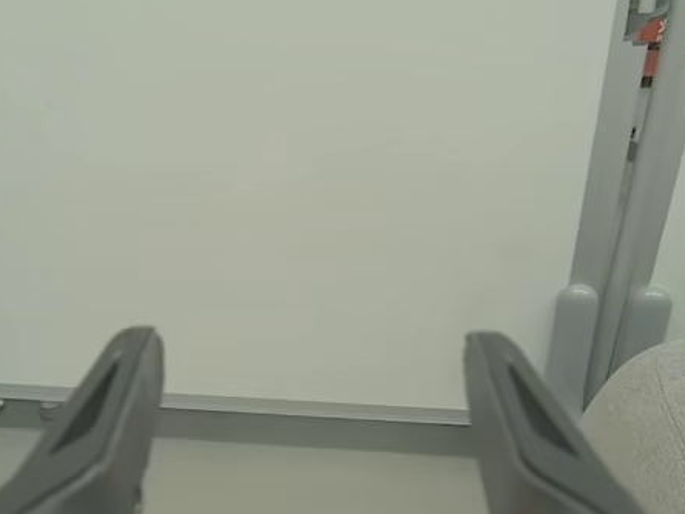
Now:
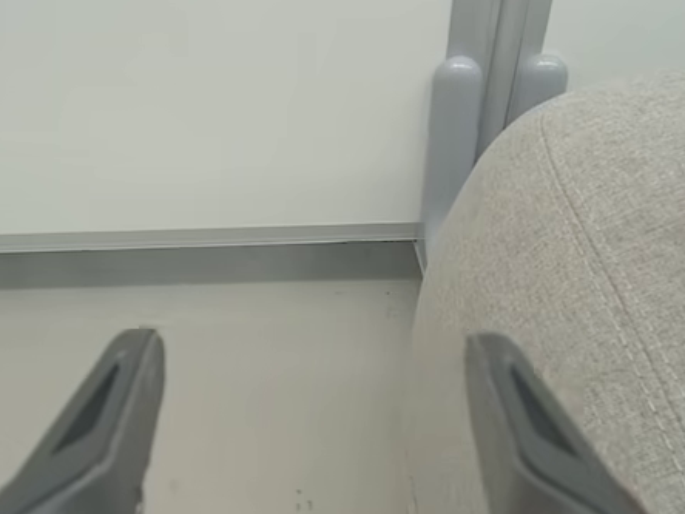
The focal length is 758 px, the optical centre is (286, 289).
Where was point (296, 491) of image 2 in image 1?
out of view
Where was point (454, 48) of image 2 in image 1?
[576, 277]
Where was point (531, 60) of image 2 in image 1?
[640, 291]
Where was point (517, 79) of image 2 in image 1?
[628, 305]
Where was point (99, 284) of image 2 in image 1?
[254, 442]
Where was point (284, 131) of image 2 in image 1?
[428, 331]
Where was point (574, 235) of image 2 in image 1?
[682, 456]
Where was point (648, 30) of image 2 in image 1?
out of view
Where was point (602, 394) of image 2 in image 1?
out of view
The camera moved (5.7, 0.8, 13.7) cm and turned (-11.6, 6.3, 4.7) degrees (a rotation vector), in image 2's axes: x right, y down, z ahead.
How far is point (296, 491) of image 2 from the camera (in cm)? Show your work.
Match in image 1: out of view, so can't triangulate
Estimated depth ~ 54.7 cm
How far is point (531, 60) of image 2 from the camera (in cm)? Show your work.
Match in image 1: (640, 291)
Lens distortion: small
Without the rotation = (640, 291) rotated by (11.6, -6.3, -4.7) degrees = (543, 113)
Parallax in y = 113 - 60 = 53 px
Pixels from centre = 113 - 289 = -176 px
Depth = (focal length * move down - pixels from centre * move ahead) / parallax = (758 * 0.8 - (-176) * 13.7) / 53 = (606.4 - (-2411.2)) / 53 = 3017.6 / 53 = 56.9 cm
